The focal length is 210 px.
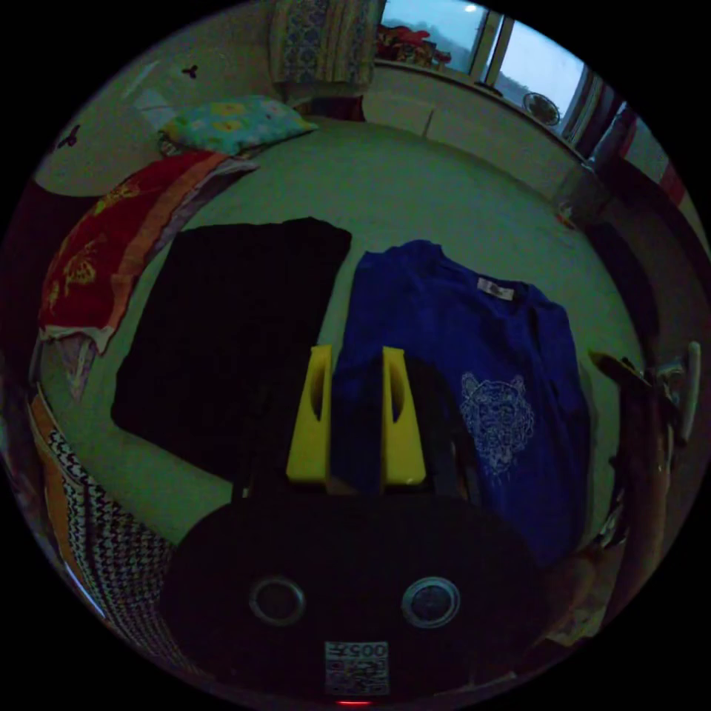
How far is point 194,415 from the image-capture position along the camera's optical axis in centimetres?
26.5

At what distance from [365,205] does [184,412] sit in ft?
2.061

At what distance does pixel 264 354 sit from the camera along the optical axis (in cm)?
30.5

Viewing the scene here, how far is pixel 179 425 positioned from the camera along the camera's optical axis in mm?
257

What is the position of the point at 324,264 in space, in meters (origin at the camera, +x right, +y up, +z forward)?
(-0.064, 0.181, 0.361)

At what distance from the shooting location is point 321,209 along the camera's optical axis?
1.470 feet

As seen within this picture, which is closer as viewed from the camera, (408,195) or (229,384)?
(229,384)

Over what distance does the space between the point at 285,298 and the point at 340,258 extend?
134mm

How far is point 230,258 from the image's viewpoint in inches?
13.48

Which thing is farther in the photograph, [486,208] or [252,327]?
[486,208]

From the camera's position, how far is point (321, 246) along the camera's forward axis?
36.9 centimetres

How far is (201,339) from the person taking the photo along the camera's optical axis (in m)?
0.294

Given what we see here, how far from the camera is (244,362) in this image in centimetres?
29.7

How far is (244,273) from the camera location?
0.336 m

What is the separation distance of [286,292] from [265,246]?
0.134m

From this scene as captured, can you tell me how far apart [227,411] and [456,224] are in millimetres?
730

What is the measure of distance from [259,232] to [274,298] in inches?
7.53

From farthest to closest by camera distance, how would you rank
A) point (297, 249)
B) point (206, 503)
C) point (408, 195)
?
point (408, 195) > point (297, 249) > point (206, 503)

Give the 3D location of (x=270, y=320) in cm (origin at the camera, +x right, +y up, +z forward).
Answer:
(-14.4, 6.8, 32.0)

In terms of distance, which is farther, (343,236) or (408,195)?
(408,195)

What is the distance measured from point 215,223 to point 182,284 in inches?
10.08

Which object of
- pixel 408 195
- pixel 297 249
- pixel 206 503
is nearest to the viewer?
pixel 206 503

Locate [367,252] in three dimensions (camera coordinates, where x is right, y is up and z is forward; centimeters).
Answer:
(1.9, 22.4, 39.3)
